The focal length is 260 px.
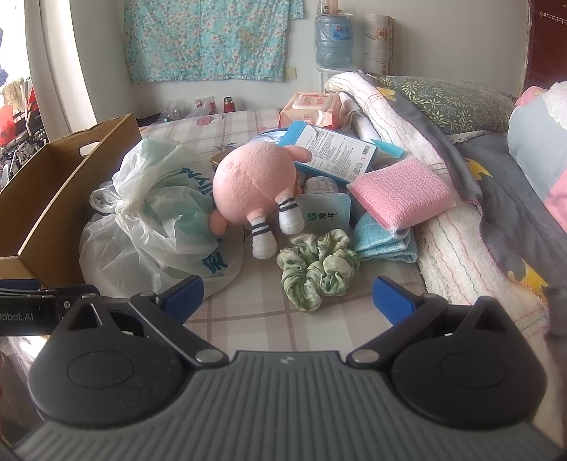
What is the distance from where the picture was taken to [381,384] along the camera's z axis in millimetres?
47

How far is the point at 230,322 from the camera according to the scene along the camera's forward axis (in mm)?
258

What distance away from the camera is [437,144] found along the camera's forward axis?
36.0 cm

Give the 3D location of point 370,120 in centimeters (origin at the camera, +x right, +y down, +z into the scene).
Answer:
(16.4, -20.1, 48.7)

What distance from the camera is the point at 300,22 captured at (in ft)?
4.803

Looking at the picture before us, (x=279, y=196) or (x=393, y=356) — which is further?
(x=279, y=196)

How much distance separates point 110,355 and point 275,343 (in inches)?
8.41

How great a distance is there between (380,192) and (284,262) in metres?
0.132

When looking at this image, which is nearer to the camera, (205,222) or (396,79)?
(205,222)

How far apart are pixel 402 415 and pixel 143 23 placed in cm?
211.0

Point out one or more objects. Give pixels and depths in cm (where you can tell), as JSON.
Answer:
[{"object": "pink sponge", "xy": [402, 190], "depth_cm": 27.9}, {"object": "pink plush toy", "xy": [255, 188], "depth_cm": 28.0}, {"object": "knotted white plastic bag", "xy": [156, 220], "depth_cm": 26.5}, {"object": "empty cardboard box", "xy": [53, 199]}, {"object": "wipes pack", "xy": [312, 108], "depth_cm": 51.7}, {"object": "green scrunchie", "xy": [317, 270], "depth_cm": 26.5}]

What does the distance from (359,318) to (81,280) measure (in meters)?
0.358

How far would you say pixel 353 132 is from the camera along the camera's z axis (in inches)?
21.42

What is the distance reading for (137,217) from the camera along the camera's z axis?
25.9cm

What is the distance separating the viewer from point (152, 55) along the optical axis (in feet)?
4.600

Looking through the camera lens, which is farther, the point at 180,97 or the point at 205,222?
the point at 180,97

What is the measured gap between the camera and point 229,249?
1.044ft

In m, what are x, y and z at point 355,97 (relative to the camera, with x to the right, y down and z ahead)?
(0.158, -0.290, 0.560)
